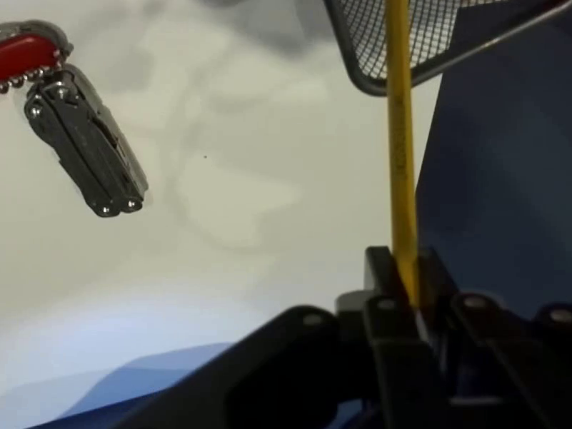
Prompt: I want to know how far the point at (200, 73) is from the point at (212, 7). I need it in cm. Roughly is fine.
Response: about 4 cm

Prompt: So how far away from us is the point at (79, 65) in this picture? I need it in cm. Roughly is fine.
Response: about 28 cm

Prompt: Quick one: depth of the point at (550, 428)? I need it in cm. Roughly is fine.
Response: about 8 cm

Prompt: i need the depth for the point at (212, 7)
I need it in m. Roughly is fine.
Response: about 0.28 m

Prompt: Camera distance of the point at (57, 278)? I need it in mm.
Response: about 396 mm

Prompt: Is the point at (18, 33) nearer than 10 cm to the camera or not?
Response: nope

